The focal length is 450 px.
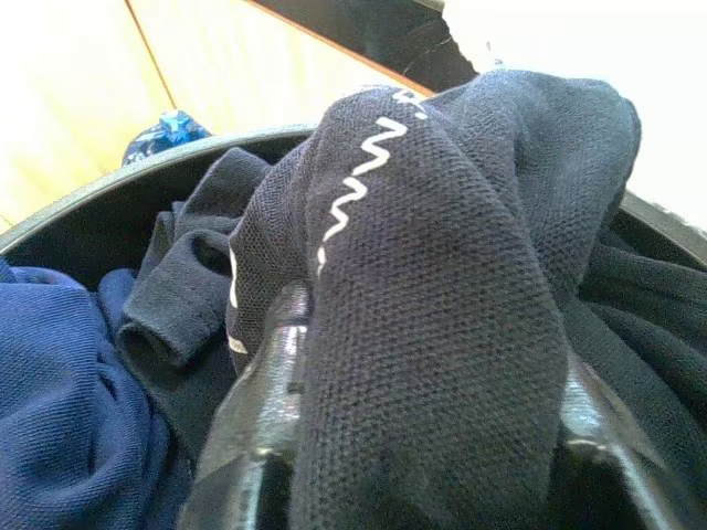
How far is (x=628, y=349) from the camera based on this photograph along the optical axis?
0.105m

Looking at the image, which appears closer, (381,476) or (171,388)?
(381,476)

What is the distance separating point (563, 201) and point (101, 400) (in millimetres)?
120

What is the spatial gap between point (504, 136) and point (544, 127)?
0.86 inches

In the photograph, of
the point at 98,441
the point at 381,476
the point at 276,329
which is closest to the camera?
the point at 381,476

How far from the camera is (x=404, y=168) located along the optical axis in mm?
66

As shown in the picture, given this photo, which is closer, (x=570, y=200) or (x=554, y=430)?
(x=554, y=430)

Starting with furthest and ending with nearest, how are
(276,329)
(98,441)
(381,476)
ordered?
(98,441) > (276,329) > (381,476)

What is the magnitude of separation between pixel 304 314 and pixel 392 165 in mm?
32

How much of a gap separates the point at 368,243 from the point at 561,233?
1.52 inches

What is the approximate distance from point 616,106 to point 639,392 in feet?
0.205

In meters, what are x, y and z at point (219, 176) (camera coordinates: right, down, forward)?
(-0.048, -0.031, 0.156)

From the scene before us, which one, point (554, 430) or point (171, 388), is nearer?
point (554, 430)

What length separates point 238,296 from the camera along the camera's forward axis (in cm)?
11.8

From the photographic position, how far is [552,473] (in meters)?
0.061

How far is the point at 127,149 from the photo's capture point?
970mm

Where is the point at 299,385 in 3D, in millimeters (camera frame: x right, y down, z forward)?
(-8, 17, 64)

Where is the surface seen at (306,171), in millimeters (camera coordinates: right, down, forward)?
(-10, -19, 92)

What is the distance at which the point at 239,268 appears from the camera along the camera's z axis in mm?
117

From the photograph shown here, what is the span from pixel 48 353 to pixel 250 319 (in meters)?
0.052

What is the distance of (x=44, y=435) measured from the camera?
3.81 inches

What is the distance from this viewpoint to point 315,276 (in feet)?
0.224

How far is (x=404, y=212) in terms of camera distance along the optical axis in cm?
6.3
